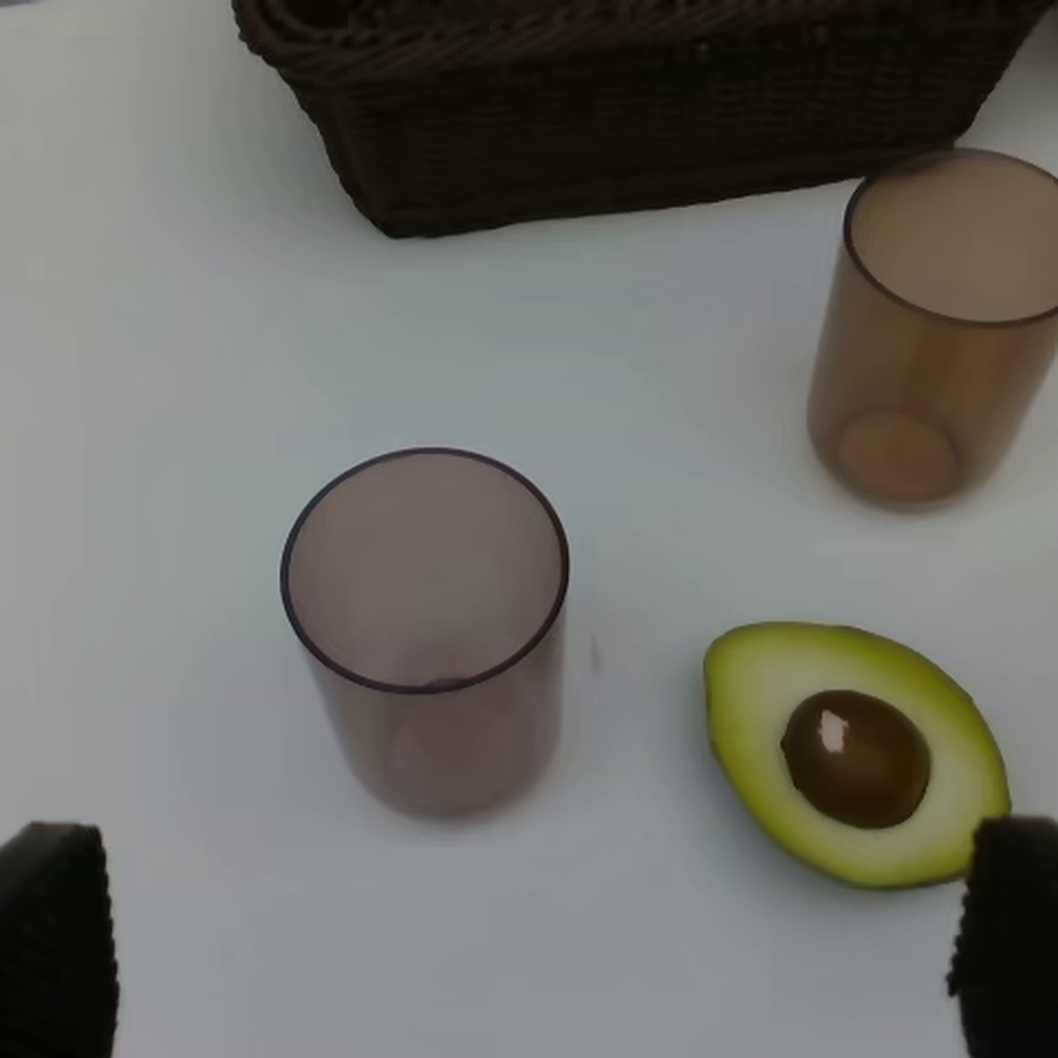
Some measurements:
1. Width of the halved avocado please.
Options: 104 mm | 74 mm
74 mm
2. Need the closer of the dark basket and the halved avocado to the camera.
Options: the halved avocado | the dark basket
the halved avocado
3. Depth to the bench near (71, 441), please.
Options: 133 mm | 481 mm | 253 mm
481 mm
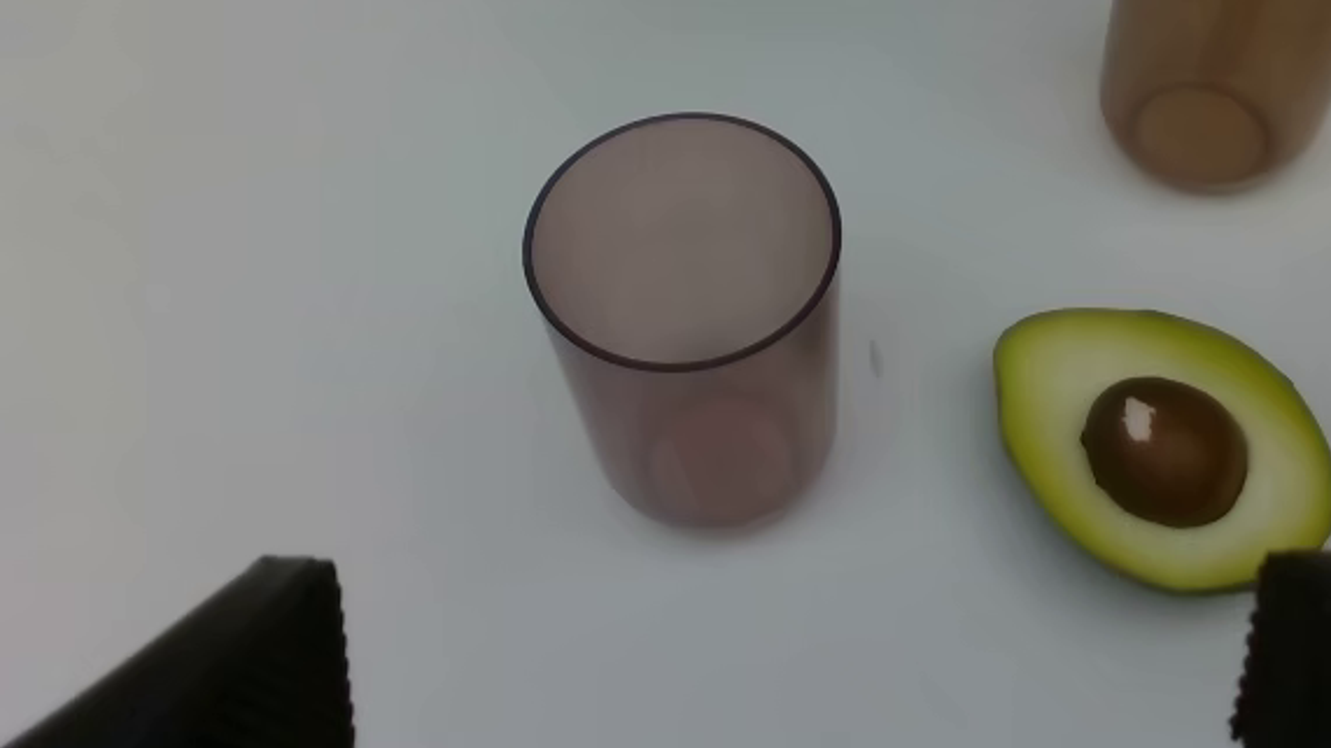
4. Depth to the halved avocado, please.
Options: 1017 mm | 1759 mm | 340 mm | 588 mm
340 mm
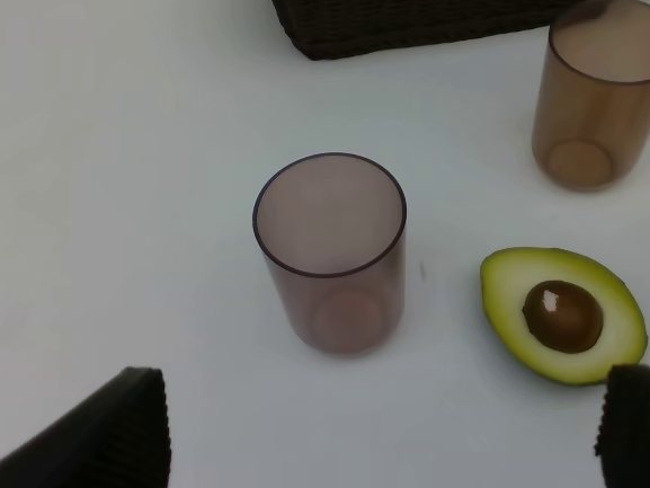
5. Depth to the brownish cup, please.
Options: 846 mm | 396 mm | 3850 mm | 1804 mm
396 mm
